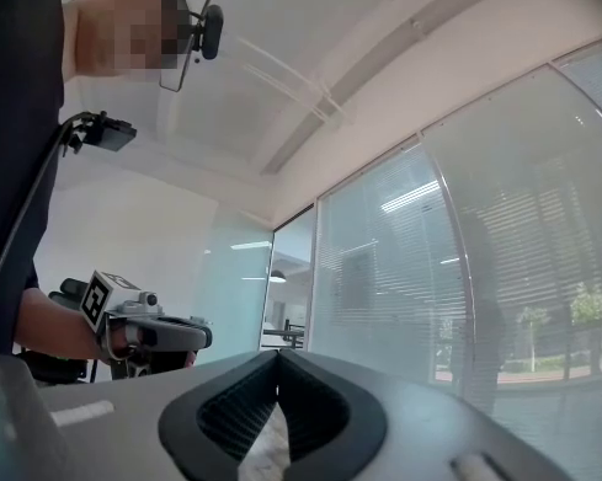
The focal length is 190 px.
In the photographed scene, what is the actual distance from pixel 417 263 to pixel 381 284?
24.3cm

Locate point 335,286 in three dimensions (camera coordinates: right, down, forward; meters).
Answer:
(0.254, 0.327, 1.324)

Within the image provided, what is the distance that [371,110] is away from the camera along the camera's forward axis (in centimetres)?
152.4

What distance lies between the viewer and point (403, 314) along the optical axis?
882 mm

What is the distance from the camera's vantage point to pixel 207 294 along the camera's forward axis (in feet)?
5.544

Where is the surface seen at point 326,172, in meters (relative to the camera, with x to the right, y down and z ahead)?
(0.261, -0.670, 1.812)

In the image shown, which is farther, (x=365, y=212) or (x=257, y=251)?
(x=257, y=251)

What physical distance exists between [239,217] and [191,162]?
1.015 meters

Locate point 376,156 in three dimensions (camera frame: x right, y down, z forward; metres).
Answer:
(0.573, -0.634, 1.335)

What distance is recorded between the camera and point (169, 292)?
1473mm

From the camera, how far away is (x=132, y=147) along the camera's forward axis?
168.7 cm

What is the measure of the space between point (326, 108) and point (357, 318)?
2.196m

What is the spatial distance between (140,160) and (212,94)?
3.850 ft

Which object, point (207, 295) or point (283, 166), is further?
point (283, 166)

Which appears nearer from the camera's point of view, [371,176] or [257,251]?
[371,176]

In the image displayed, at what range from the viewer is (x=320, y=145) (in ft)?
6.848

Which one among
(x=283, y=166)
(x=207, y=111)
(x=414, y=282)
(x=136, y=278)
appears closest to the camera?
(x=414, y=282)

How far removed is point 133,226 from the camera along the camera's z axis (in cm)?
141.9

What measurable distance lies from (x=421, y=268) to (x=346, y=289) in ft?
1.659

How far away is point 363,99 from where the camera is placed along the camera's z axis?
1.656m

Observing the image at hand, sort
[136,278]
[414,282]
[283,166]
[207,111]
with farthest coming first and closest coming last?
[283,166], [207,111], [136,278], [414,282]

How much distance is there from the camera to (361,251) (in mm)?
1243

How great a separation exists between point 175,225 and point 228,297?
0.944 m
